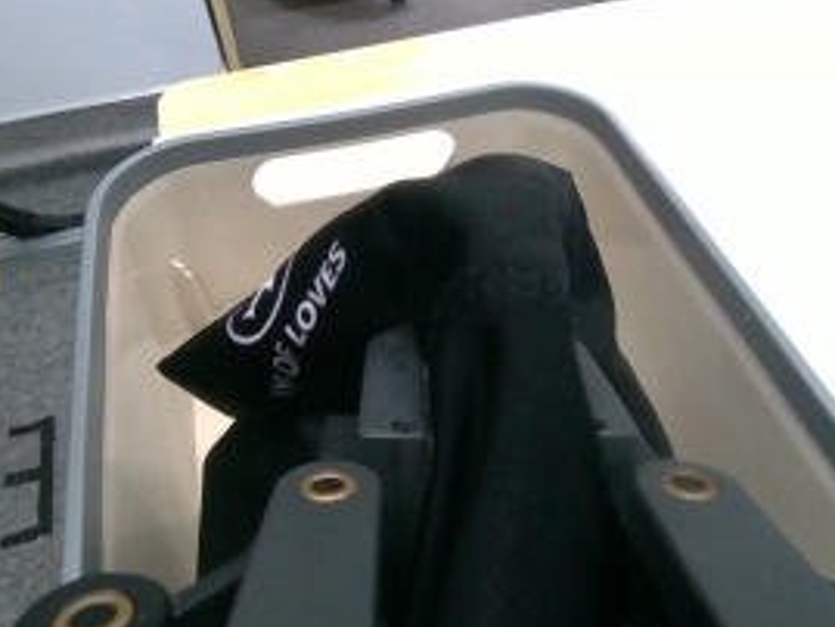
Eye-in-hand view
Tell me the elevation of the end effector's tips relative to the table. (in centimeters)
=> The drop is 15.4 centimetres.
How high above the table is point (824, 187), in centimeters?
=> Its height is 0.0 centimetres.
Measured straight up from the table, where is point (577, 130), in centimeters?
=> Its height is 8.5 centimetres.
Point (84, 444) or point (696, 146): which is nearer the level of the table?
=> Point (696, 146) is lower.
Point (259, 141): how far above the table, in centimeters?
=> It's 9.6 centimetres up.
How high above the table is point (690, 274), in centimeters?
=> It's 8.2 centimetres up.
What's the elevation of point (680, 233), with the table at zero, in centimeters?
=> Its height is 8.9 centimetres.
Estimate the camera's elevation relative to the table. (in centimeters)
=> The camera is at 24.8 centimetres.
